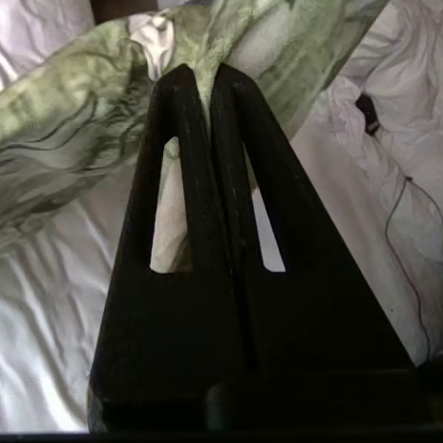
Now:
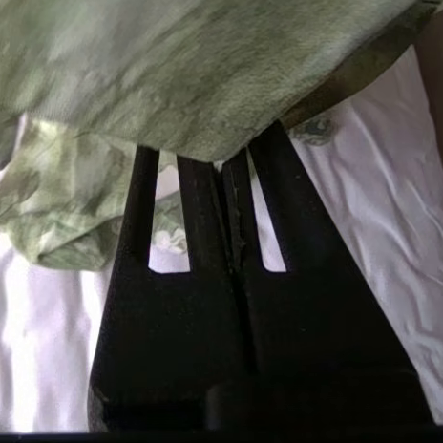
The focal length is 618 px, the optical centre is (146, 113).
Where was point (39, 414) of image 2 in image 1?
out of view
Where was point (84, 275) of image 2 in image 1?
out of view
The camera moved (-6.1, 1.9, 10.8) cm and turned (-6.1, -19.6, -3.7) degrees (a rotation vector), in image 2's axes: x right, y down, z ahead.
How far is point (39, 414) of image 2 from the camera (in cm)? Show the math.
In image 1: out of view, so can't triangulate
Estimated depth ≈ 49.6 cm
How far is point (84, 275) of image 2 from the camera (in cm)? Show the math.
In image 1: out of view, so can't triangulate
Estimated depth ≈ 53.8 cm
